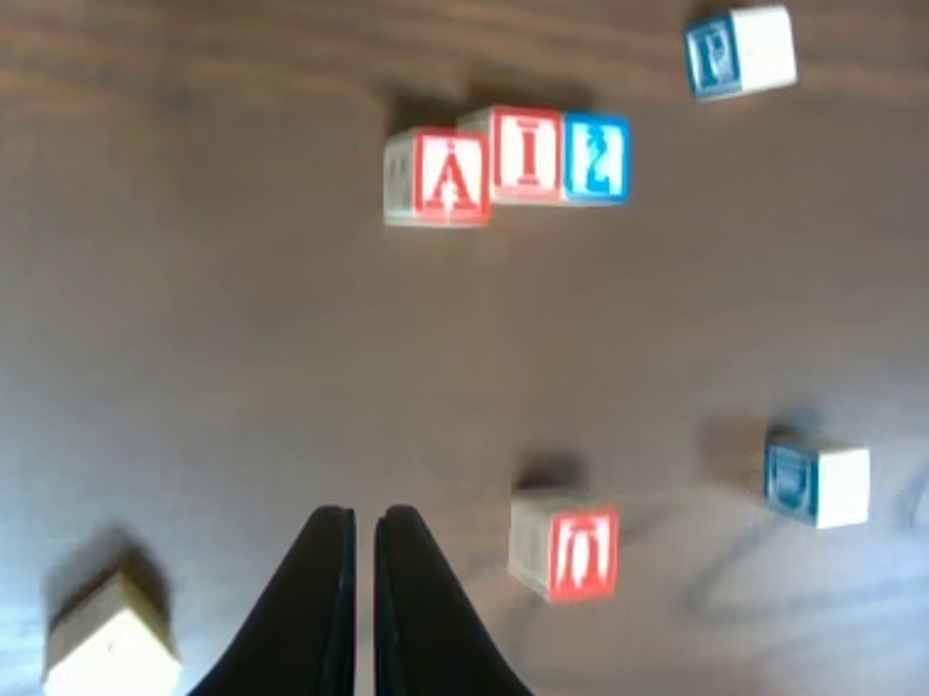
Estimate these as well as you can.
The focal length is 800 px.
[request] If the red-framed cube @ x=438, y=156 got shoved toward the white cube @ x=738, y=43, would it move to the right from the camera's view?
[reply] yes
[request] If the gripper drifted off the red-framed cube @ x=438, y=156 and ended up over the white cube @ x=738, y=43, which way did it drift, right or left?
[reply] right
